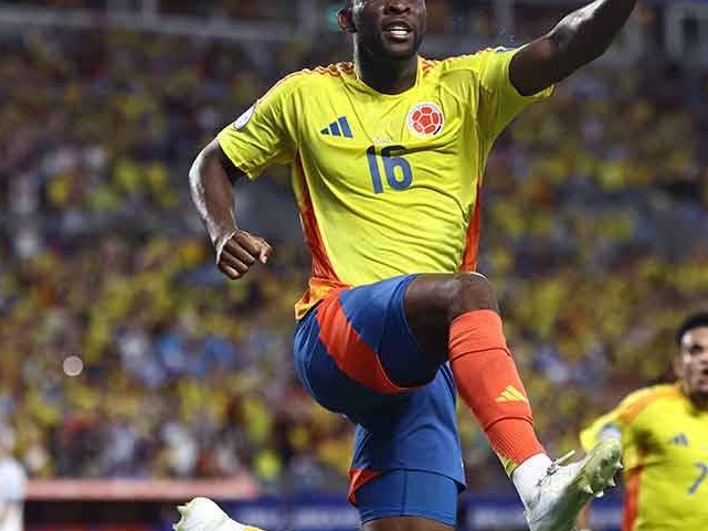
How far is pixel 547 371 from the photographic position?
1049 inches

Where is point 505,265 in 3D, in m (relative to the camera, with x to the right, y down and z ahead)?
(2.37, 0.00, 28.70)

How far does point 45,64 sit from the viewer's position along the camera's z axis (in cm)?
2951

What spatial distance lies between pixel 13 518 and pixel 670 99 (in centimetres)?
2128

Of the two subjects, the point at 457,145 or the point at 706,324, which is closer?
the point at 457,145

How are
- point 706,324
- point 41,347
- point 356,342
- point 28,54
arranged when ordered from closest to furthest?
1. point 356,342
2. point 706,324
3. point 41,347
4. point 28,54

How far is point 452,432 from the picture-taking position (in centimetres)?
650

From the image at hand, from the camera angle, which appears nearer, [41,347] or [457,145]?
[457,145]

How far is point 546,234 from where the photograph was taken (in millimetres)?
29974

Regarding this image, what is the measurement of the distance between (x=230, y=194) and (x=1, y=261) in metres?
19.5

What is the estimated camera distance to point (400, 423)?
6.40 metres

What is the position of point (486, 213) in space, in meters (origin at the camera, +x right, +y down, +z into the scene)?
(2.15, -0.84, 29.70)

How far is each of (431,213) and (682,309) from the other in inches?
897

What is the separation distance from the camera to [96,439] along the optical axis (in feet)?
73.3

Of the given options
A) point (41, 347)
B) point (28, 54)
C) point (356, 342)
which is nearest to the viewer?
point (356, 342)

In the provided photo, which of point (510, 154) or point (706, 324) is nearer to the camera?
point (706, 324)

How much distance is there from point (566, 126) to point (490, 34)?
2.26 meters

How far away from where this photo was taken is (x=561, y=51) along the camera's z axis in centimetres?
601

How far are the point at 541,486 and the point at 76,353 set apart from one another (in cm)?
1915

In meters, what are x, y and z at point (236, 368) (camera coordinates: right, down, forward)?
(-1.59, 1.39, 24.84)

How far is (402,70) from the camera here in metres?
6.45

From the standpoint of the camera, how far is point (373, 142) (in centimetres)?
637

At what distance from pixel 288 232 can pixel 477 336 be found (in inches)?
900
